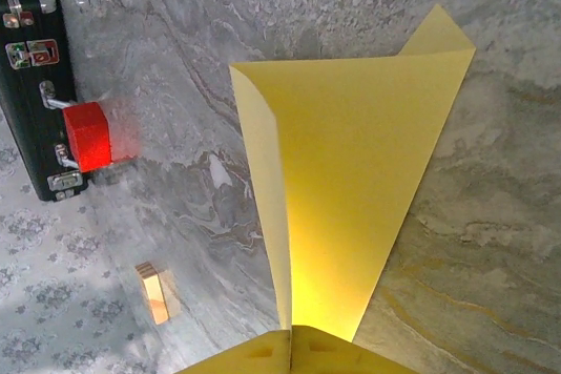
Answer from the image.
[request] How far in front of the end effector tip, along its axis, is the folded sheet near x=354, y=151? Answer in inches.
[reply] 1.0 in
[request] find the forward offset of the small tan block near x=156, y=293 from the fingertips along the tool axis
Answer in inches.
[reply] 10.3 in
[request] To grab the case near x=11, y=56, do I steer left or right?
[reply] left
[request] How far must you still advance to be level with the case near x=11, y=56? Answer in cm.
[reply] 32.0 cm
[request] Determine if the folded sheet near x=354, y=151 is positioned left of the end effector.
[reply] no
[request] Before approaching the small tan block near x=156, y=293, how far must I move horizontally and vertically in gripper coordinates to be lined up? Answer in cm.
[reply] left: 13.1 cm and down: 19.4 cm
